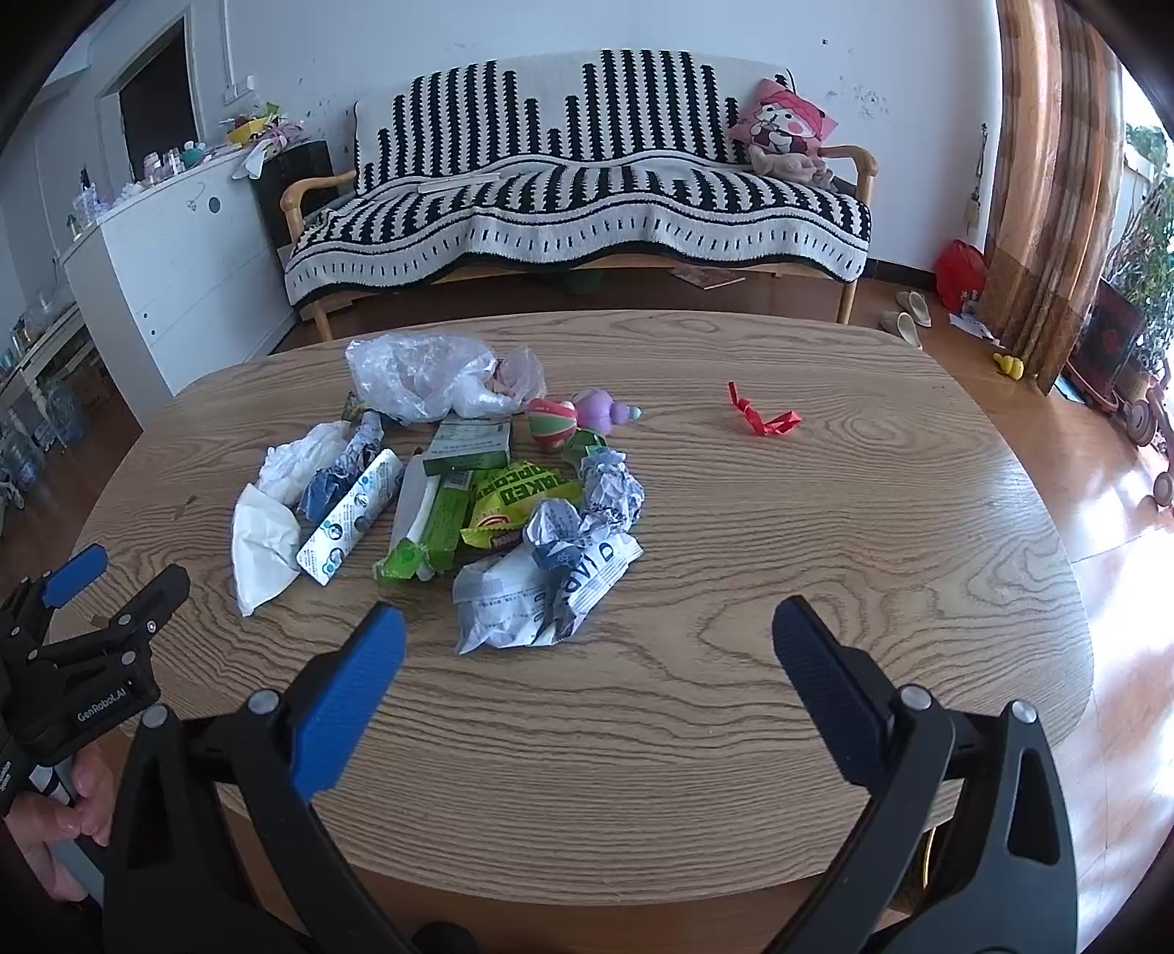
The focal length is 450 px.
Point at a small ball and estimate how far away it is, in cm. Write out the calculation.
Location: (552, 423)
Edges: (552, 399), (552, 449)
Span in pixels = 449 - 399 = 50 px
Physical span ≈ 3.6 cm
Distance = focal length · physical span / span in pixels = 450 · 3.6 / 50 = 32.4 cm
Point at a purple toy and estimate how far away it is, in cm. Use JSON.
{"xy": [599, 408], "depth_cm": 31.7}
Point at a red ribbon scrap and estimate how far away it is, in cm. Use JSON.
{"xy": [763, 428], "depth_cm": 34.3}
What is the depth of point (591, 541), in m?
0.221
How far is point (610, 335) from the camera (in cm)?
46.3
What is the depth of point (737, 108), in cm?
107.7
